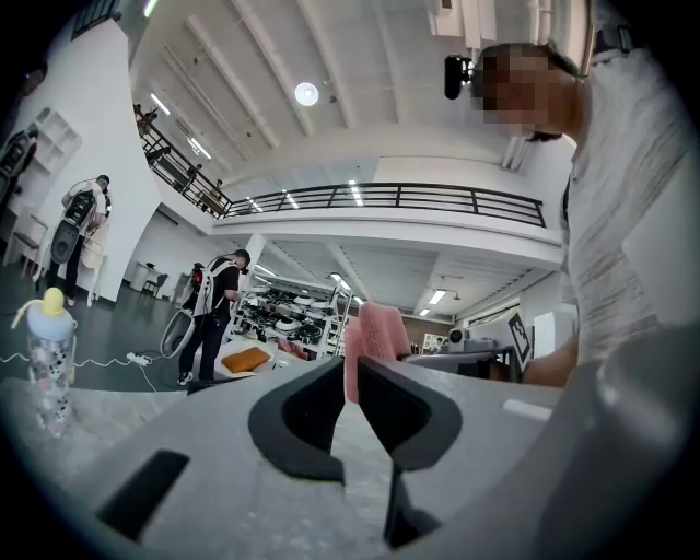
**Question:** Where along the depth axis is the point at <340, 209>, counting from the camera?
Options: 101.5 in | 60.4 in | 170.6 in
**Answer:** 101.5 in

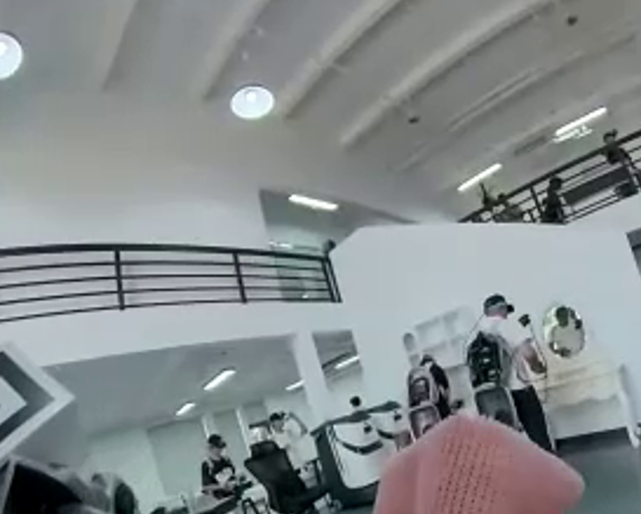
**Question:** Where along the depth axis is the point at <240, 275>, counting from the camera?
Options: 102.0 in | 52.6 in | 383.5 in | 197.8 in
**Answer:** 197.8 in

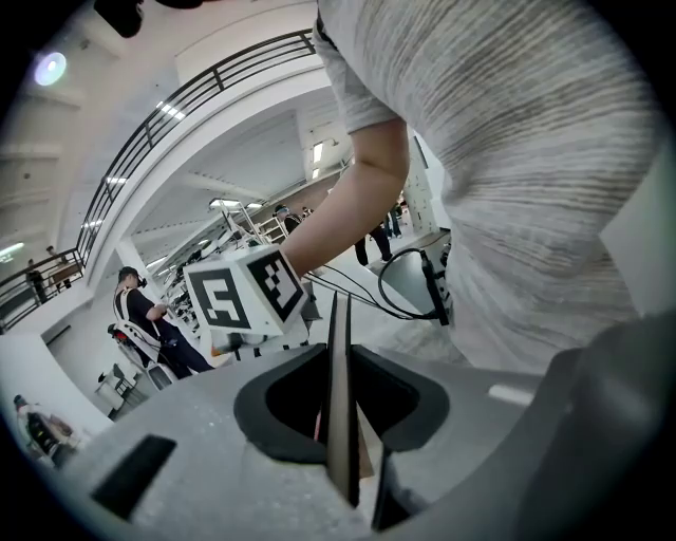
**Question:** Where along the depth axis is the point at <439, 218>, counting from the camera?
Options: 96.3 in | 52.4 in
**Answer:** 96.3 in

